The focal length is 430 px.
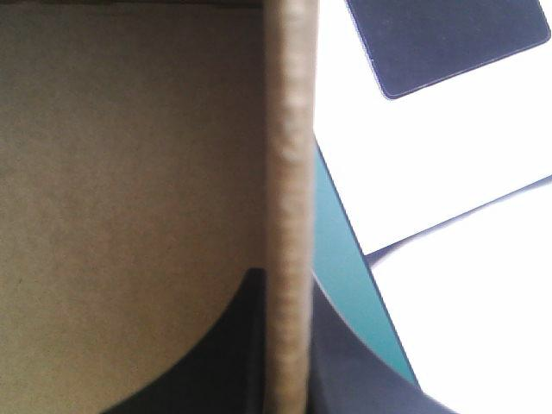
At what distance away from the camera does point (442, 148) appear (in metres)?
0.29

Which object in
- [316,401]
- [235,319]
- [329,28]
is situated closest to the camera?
[316,401]

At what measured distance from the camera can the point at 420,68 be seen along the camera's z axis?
288 millimetres

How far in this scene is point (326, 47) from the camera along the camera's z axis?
28.1 centimetres

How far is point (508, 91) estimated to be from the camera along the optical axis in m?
0.30

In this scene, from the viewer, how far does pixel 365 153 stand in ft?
0.91

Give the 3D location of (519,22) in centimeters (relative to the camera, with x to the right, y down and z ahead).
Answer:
(17.5, -11.7, 30.7)

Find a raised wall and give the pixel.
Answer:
(289,172)

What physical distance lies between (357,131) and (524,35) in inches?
5.75

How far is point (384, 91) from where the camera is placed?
0.28 metres

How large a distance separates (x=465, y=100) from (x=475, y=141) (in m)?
0.03

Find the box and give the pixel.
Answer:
(129, 172)

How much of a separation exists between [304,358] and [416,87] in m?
0.25

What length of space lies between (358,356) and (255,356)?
0.02 metres

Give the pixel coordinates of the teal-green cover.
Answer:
(346, 249)

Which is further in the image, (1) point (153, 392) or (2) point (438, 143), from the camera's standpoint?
(2) point (438, 143)

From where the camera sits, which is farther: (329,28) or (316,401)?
(329,28)

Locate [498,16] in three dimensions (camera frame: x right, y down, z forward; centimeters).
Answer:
(15.8, -12.0, 30.4)

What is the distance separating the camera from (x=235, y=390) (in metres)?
0.06

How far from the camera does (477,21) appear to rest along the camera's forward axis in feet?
0.99
